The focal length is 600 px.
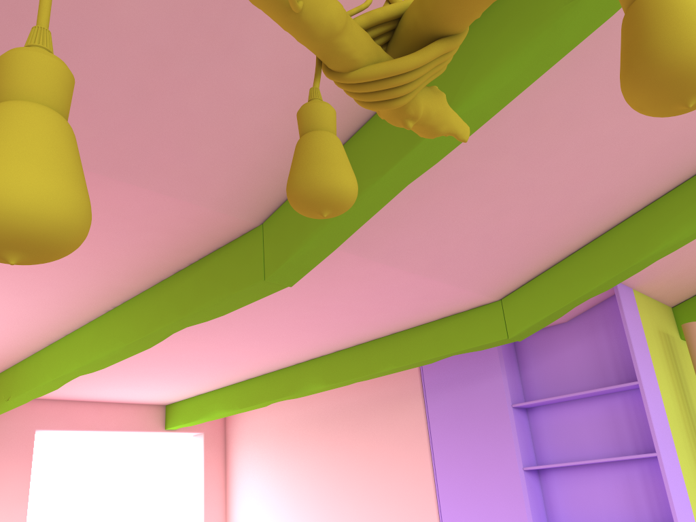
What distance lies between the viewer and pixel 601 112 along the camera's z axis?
8.78ft

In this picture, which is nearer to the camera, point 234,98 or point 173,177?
point 234,98

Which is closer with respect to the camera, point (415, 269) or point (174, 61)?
point (174, 61)

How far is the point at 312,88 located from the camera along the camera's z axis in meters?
0.91

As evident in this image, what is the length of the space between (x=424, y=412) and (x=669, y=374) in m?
1.96

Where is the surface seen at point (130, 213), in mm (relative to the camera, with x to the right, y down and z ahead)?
(-897, -226, 2483)

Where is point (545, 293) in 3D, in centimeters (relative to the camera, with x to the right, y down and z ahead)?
(126, 17, 385)

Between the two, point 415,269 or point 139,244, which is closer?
point 139,244

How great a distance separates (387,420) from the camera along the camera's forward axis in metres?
5.56

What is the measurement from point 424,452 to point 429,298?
1917 millimetres

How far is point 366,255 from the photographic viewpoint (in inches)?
124

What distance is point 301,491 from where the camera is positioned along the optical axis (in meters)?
6.15

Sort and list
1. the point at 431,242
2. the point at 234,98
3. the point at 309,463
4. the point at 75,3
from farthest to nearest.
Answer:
the point at 309,463 > the point at 431,242 > the point at 234,98 > the point at 75,3

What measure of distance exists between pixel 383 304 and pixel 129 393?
3.33 meters

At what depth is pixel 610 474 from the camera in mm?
4333

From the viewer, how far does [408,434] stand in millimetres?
5359

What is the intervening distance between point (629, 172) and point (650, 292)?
196cm

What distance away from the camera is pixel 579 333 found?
470cm

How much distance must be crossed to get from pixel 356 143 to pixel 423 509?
3782mm

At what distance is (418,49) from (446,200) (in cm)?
197

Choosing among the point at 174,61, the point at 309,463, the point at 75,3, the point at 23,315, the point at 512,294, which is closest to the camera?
the point at 75,3

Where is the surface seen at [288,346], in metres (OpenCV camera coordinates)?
(-0.47, 0.62, 4.76)

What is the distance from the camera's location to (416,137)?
2.12 metres
